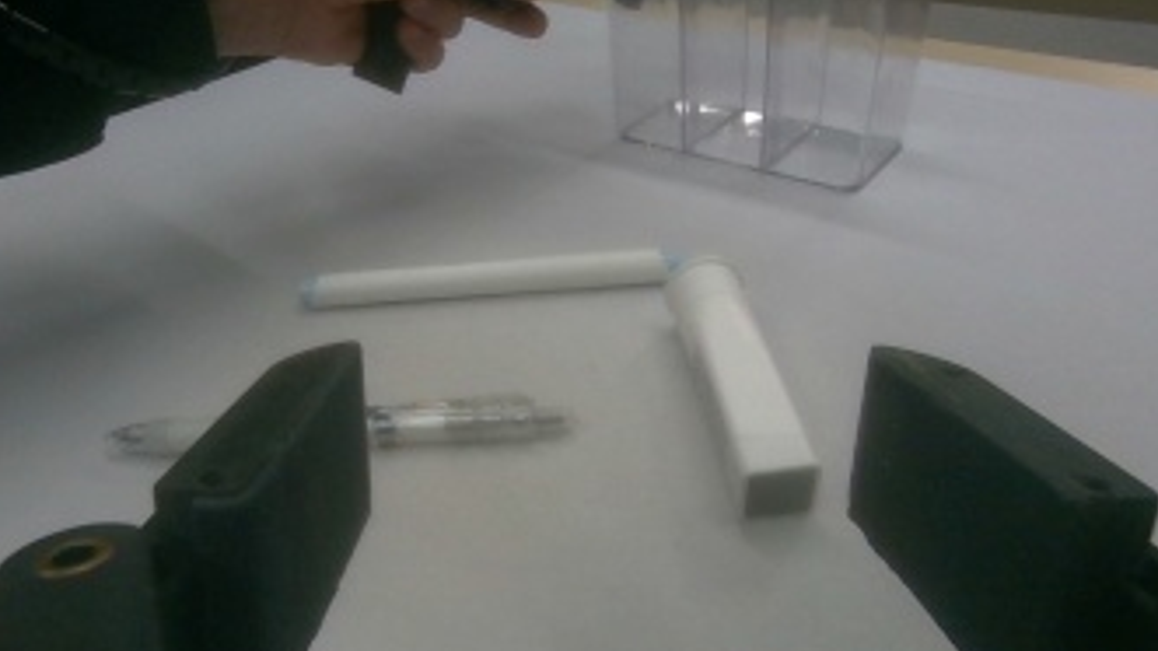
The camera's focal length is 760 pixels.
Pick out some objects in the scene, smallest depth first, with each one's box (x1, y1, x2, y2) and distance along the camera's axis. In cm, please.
white marker: [665, 259, 819, 518]; 18.6 cm
clear plastic pen: [108, 396, 570, 458]; 24.0 cm
white marker: [301, 248, 672, 308]; 28.5 cm

